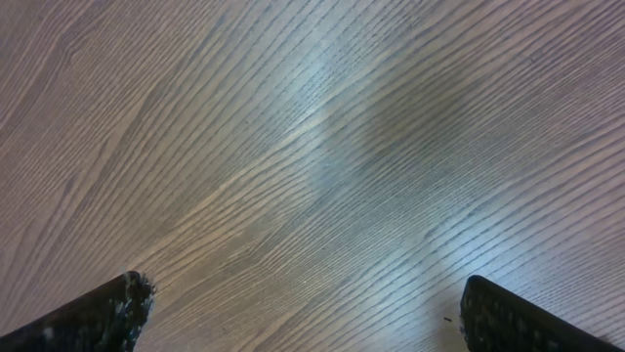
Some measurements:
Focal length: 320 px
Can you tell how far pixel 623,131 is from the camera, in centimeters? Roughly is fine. 26 cm
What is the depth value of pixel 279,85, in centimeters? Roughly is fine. 30 cm
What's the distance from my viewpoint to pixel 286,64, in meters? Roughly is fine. 0.29 m
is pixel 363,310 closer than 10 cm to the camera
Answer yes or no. no
